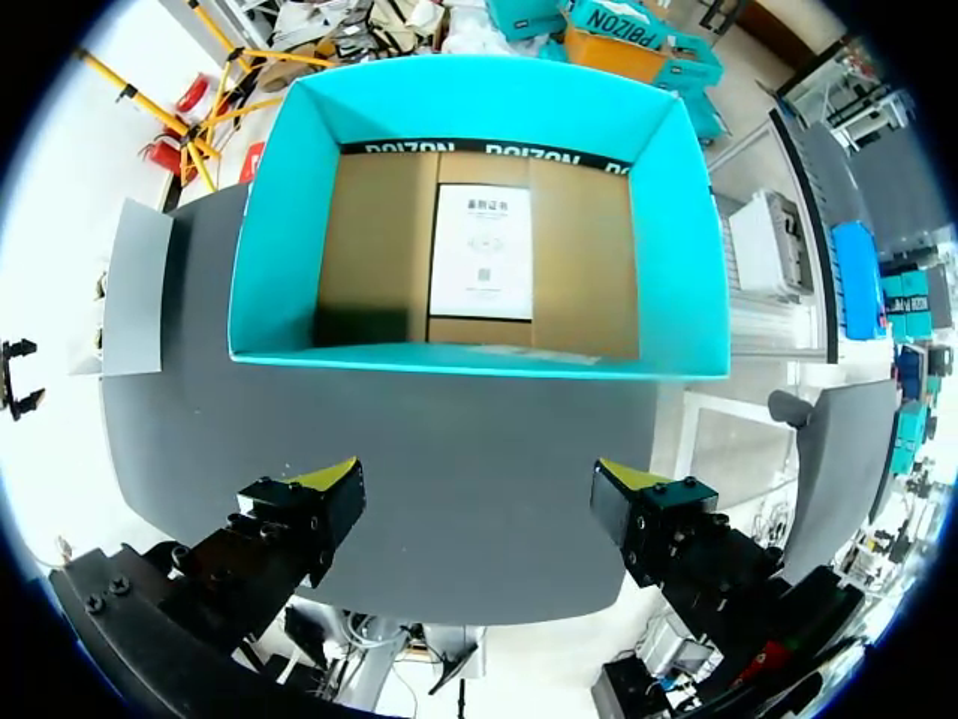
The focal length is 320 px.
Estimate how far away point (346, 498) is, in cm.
9.3
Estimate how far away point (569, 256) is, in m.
0.349
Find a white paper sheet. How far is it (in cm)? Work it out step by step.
Pixel: (482, 249)
Opposite edges: (433, 252), (530, 252)
Size in the image = 530 - 433 = 97 px
Real size ~ 11.2 cm
Depth = focal length * real size / size in the image = 320 * 11.2 / 97 = 36.9 cm
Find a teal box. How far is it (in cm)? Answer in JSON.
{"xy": [268, 223], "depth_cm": 22.3}
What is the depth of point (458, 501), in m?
0.350
